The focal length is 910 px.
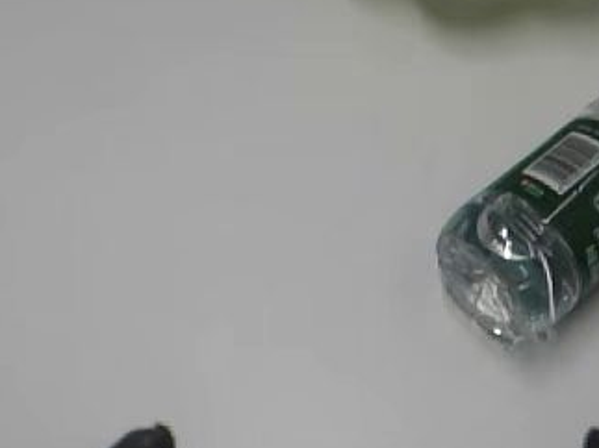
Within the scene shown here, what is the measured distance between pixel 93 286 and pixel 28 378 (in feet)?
0.158

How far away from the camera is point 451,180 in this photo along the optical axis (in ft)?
1.381

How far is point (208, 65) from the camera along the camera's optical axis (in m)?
0.478

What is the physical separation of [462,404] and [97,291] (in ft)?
0.544

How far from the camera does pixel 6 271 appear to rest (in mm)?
416

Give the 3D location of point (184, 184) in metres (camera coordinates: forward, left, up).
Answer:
(0.435, 0.054, 0.019)

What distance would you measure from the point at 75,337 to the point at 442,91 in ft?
0.690

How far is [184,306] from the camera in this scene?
397mm

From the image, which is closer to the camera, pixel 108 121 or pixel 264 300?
pixel 264 300

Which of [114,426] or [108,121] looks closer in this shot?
[114,426]

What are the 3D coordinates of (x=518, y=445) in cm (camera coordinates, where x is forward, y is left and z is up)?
(34.7, -8.5, -8.6)

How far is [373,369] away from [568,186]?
0.352 feet

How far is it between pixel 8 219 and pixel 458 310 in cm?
21.2

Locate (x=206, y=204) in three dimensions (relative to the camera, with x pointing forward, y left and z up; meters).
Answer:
(0.427, 0.043, 0.009)

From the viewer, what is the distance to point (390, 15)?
48.6cm

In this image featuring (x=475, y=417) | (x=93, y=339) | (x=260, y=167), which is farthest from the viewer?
(x=260, y=167)

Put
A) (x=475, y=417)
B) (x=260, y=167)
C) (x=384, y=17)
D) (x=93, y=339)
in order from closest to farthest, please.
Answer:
(x=475, y=417) → (x=93, y=339) → (x=260, y=167) → (x=384, y=17)

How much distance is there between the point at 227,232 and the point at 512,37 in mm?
182

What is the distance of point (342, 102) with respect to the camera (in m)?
0.454

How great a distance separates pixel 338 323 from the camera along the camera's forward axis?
385mm

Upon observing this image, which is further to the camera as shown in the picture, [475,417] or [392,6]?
[392,6]

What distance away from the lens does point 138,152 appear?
0.448 m

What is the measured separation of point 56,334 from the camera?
1.297 feet
